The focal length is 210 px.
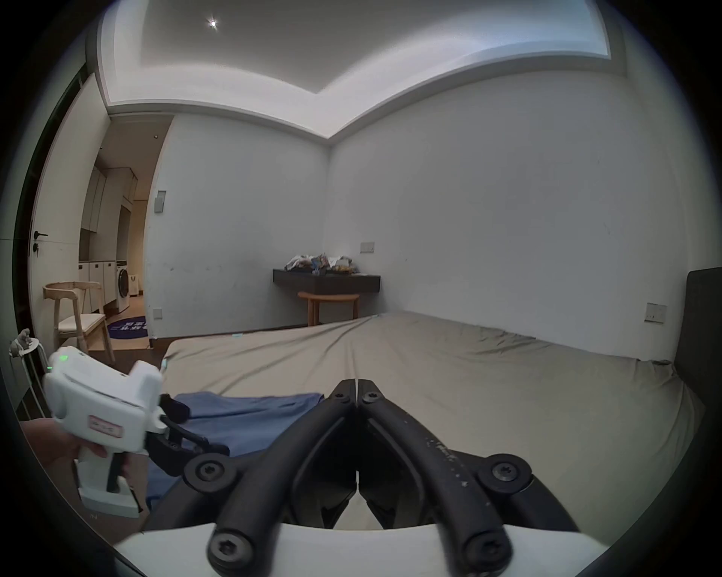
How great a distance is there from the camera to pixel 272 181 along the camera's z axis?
196.6cm

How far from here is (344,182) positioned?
2.12m

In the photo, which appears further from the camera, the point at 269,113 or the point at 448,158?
the point at 269,113

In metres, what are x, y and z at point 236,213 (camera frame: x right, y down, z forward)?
(-1.216, -0.733, 1.778)

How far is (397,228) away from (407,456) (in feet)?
5.58

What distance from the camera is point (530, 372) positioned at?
1.878 feet

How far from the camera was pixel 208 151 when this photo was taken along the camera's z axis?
1.45 metres

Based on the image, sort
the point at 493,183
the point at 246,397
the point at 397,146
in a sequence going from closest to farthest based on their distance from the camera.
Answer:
1. the point at 246,397
2. the point at 493,183
3. the point at 397,146

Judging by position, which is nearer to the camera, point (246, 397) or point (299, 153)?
point (246, 397)

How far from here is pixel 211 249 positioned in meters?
1.66

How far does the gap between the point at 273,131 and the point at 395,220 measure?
1.78 m

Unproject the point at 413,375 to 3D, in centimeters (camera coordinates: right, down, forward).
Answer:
(16.1, 26.9, 61.2)

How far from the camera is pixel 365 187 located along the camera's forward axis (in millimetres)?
1897

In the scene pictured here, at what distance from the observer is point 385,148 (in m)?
1.68

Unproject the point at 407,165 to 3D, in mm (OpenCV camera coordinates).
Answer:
(378, -999, 1523)

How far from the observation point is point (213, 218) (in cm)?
162.4

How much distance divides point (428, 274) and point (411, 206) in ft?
1.79

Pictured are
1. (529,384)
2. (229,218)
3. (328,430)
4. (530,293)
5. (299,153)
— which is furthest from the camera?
(299,153)

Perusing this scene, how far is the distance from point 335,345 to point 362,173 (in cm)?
174.7

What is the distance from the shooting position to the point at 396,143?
158.4 cm

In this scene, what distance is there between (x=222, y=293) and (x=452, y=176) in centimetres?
218.7

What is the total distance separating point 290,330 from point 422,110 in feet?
6.44

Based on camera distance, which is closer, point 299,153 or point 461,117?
point 461,117
